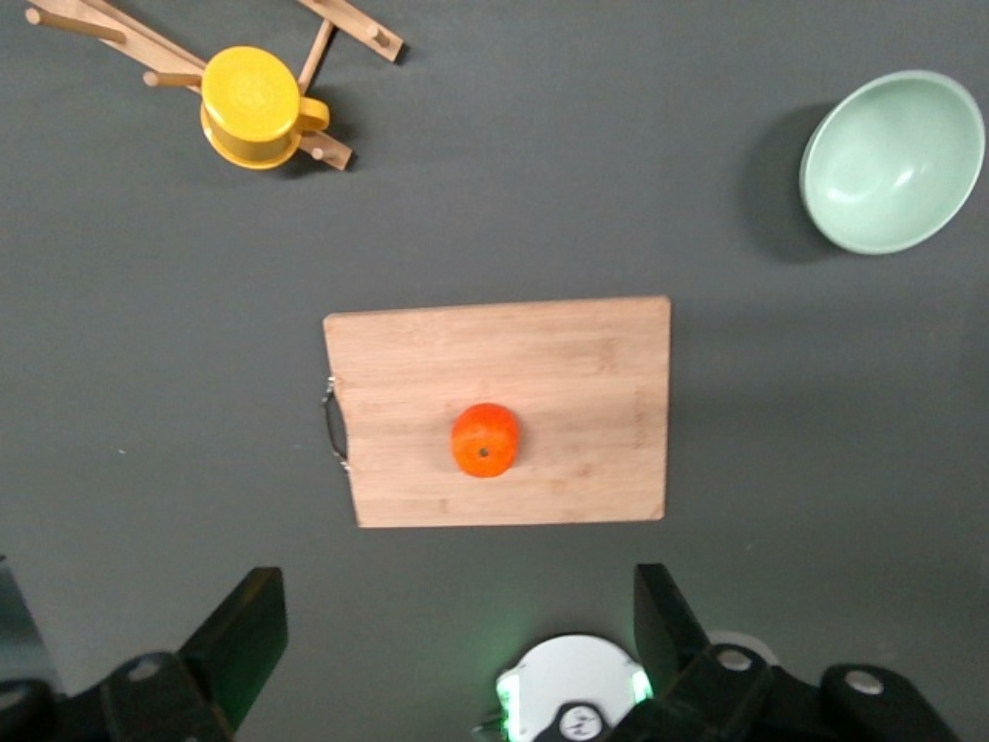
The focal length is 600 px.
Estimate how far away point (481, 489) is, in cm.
63.5
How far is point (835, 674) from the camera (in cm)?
10.3
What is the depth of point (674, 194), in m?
0.537
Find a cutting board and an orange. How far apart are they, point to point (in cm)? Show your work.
Cutting board: at (578, 370), depth ≈ 58.4 cm
Orange: at (486, 428), depth ≈ 55.6 cm
Difference across the image ≈ 10.5 cm
Depth difference = 58.4 - 55.6 = 2.8 cm
Straight-line distance = √(difference across the image² + depth difference²) = √(10.5² + 2.8²) = 10.9 cm
